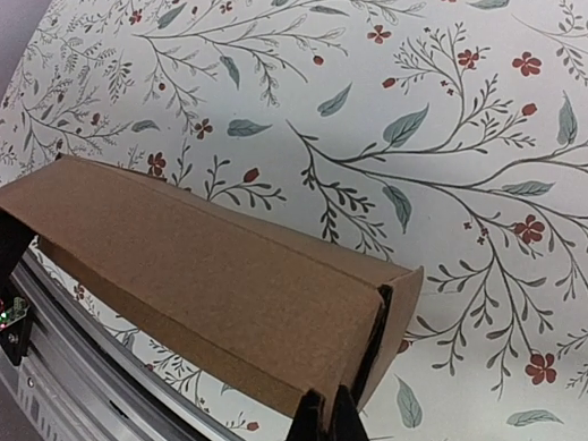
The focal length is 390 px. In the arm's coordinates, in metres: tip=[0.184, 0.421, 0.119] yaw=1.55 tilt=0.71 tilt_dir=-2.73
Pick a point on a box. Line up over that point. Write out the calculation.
Box: at (272, 308)
Going straight down, the gripper lands at: (325, 401)
Offset right in the picture ~ -0.014 m
Offset up in the picture ~ 0.025 m
Picture right, in the arm's axes = (cos(yaw), sin(yaw)) = (cos(1.55), sin(1.55)) = (0.021, 1.000)
Picture up, in the arm's axes = (-sin(yaw), cos(yaw)) = (-1.000, 0.021)
Move = offset right * picture right + offset up * picture up = -0.014 * (0.021, 1.000) + 0.025 * (-1.000, 0.021) = (-0.025, -0.013) m
Goal = tip + move = (0.184, 0.421) + (-0.025, -0.013) = (0.159, 0.408) m
Distance to move = sqrt((-0.025)**2 + (-0.013)**2) = 0.028 m
Lined up to begin with (within 0.02 m)? 0.028 >= 0.02, so no
